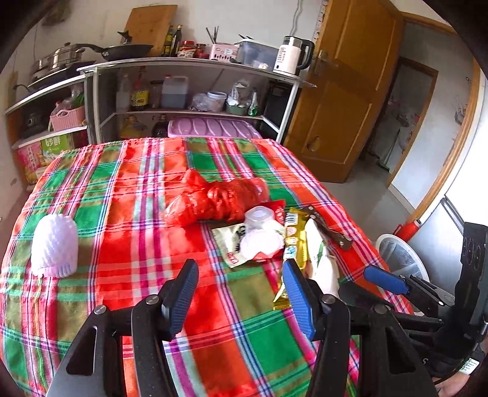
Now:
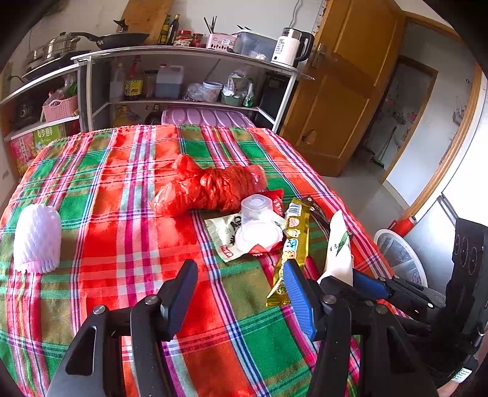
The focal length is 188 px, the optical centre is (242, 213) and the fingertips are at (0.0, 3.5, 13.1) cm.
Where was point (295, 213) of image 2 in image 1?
[292, 222]
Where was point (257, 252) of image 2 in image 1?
[260, 259]
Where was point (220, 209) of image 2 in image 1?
[226, 219]
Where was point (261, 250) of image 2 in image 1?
[264, 257]
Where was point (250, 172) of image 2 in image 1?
[254, 184]
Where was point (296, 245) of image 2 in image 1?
[295, 252]
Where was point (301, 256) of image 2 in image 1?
[300, 261]
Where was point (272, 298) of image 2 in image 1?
[278, 302]
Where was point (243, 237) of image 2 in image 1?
[247, 245]
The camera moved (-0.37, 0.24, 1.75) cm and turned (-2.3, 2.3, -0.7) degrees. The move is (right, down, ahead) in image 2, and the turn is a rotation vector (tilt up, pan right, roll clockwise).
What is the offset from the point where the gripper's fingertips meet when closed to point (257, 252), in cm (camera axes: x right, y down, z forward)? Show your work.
In image 1: (260, 259)
Lens distortion: small
Without the rotation = (260, 259) rotated by (2.3, -2.3, 0.7) degrees = (252, 251)
Shift in x = 252 - 257 = -5 px, too small to triangulate
Depth ~ 17.4 cm
Right of the camera = (x - centre x) * depth / focal length = (257 - 242) * 17.4 / 188 = 1.4 cm
Down from the camera = (y - centre y) * depth / focal length = (252 - 213) * 17.4 / 188 = 3.6 cm
From the fingertips = (right, down, depth) - fingertips = (1.4, 3.6, 17.4) - (0.0, 3.5, 13.1) = (1.4, 0.1, 4.3) cm
Would closing now pinch that exact spot? no
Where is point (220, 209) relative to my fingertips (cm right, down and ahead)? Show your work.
In image 1: (226, 219)
Lens distortion: small
Without the rotation = (226, 219) rotated by (2.3, -2.3, 0.7) degrees = (218, 211)
Shift in x = 218 - 220 = -2 px, too small to triangulate
Depth ~ 20.7 cm
Right of the camera = (x - centre x) * depth / focal length = (220 - 242) * 20.7 / 188 = -2.4 cm
Down from the camera = (y - centre y) * depth / focal length = (209 - 213) * 20.7 / 188 = -0.4 cm
From the fingertips = (right, down, depth) - fingertips = (-2.4, -0.4, 20.7) - (0.0, 3.5, 13.1) = (-2.4, -3.9, 7.6) cm
Would closing now pinch that exact spot? no
